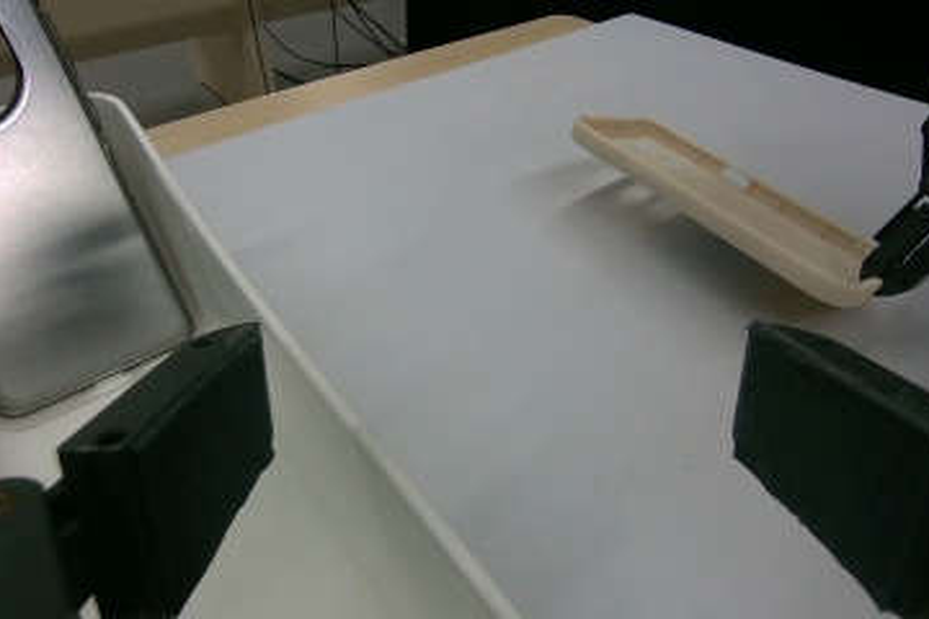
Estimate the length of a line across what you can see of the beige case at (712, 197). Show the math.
True span ≈ 17.3 cm
Edges: (575, 122), (878, 288)
Span in pixels = sqrt((878 - 575)^2 + (288 - 122)^2) = 345 px
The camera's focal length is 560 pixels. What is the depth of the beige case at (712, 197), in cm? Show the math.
Distance from the camera = focal length * true span / span in pixels = 560 * 17.3 / 345 = 28.1 cm
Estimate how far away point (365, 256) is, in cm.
30.4
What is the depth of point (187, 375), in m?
0.077
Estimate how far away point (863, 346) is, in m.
0.268
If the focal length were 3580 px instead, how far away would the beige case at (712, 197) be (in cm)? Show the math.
Distance from the camera = focal length * true span / span in pixels = 3580 * 17.3 / 345 = 179.5 cm
